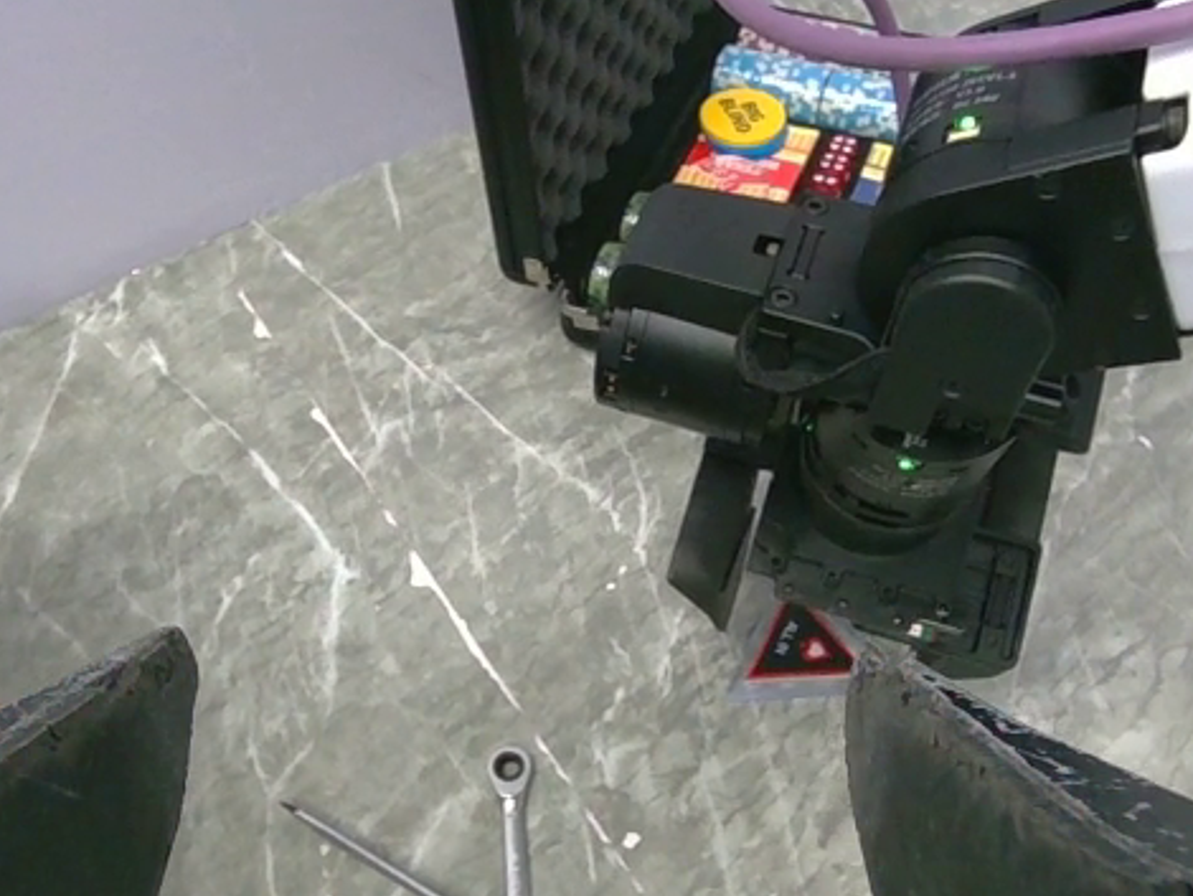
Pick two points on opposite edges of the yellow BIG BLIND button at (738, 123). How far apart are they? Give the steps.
True size ≈ 5.0 cm
Edges: (701, 123), (785, 123)
Size in the image = 785 - 701 = 84 px
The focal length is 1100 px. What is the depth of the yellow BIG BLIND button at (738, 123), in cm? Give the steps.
Depth = focal length · true size / size in the image = 1100 · 5.0 / 84 = 65.5 cm
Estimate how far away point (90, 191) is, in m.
0.614
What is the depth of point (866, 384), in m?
0.280
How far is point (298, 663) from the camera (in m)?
0.507
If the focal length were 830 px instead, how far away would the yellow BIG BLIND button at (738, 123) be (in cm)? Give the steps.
Depth = focal length · true size / size in the image = 830 · 5.0 / 84 = 49.4 cm
